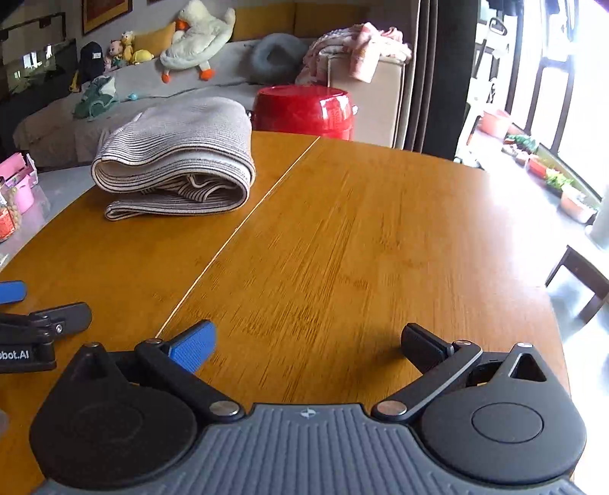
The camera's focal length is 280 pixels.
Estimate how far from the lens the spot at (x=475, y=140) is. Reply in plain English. From where the picture was taken, the spot at (x=475, y=140) is about 2293mm away.
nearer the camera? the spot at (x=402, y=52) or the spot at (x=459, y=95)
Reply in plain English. When the spot at (x=402, y=52) and the spot at (x=459, y=95) are compared by distance to the camera, the closer is the spot at (x=402, y=52).
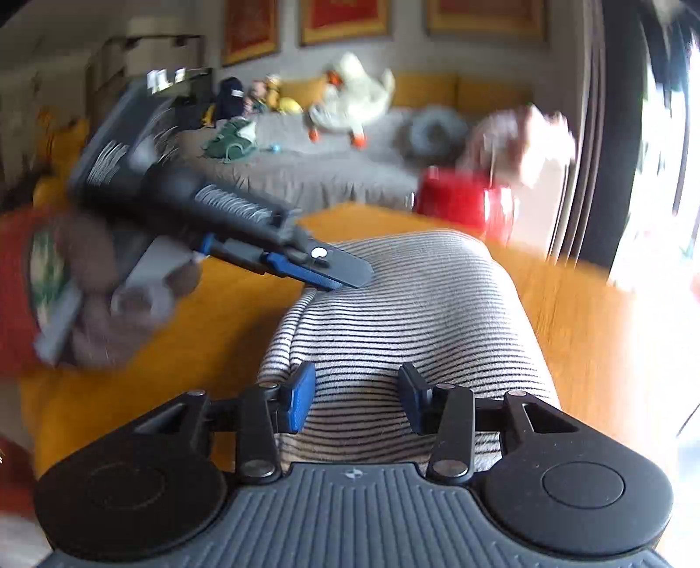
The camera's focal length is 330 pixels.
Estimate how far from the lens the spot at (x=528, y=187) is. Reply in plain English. From where the picture was taken, the spot at (x=528, y=187) is about 828mm away.
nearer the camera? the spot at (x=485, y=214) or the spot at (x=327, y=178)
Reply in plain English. When the spot at (x=485, y=214) and the spot at (x=327, y=178) are compared by distance to the camera, the closer is the spot at (x=485, y=214).
